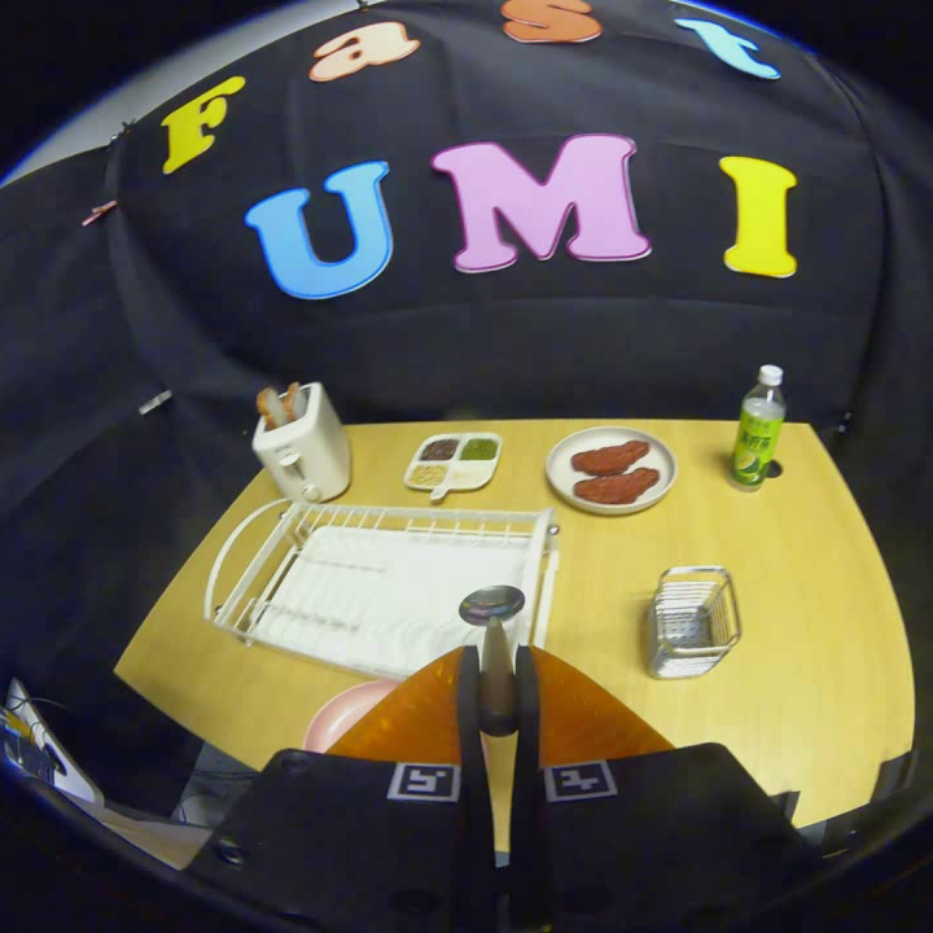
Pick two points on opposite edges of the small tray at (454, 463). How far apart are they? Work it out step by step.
True span ≈ 15.4 cm
Edge pixels: (408, 467), (495, 467)
Span in pixels = 495 − 408 = 87 px
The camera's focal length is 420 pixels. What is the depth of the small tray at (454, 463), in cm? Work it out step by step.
Depth = focal length × true span ÷ span in pixels = 420 × 15.4 ÷ 87 = 74.3 cm
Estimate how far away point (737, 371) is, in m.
0.757
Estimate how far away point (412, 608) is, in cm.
48.3
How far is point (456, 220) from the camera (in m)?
0.615
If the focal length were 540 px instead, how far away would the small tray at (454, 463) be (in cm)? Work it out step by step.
Depth = focal length × true span ÷ span in pixels = 540 × 15.4 ÷ 87 = 95.6 cm
